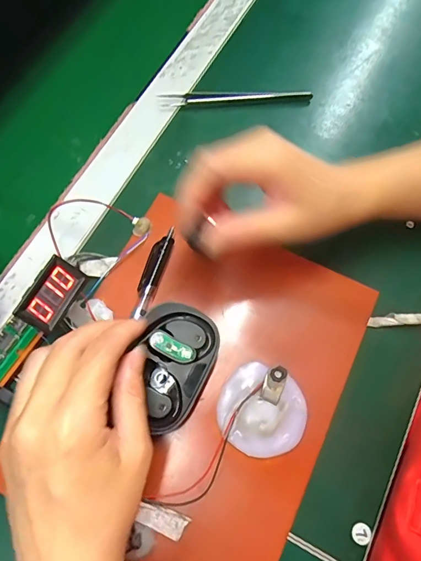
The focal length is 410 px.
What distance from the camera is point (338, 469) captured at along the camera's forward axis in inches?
12.93

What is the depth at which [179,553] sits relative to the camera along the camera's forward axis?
0.878 feet

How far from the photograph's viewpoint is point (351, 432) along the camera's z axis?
333 millimetres

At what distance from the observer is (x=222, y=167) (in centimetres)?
23.5

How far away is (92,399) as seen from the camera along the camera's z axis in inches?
7.98

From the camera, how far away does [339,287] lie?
1.080 feet

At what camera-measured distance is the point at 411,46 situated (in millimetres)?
435

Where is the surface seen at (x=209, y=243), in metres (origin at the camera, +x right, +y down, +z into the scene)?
(-0.001, -0.023, 0.258)

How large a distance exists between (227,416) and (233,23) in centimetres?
39.6

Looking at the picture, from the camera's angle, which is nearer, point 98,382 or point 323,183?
point 98,382

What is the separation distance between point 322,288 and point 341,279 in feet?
0.053

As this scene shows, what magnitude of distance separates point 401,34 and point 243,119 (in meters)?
0.203

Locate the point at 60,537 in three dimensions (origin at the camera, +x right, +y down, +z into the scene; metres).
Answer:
(-0.071, 0.121, 0.194)

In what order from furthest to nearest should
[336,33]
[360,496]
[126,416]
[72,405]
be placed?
[336,33], [360,496], [126,416], [72,405]

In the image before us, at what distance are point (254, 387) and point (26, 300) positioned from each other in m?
0.168

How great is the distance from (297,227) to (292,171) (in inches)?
1.40

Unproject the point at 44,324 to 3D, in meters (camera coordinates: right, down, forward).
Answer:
(-0.109, 0.029, 0.272)

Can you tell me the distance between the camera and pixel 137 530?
0.881 feet

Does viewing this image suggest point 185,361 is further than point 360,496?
No

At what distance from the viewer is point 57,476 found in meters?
0.192

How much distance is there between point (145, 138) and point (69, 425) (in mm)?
279

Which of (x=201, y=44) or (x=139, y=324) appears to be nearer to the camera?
(x=139, y=324)

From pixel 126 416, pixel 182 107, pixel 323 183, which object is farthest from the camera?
pixel 182 107
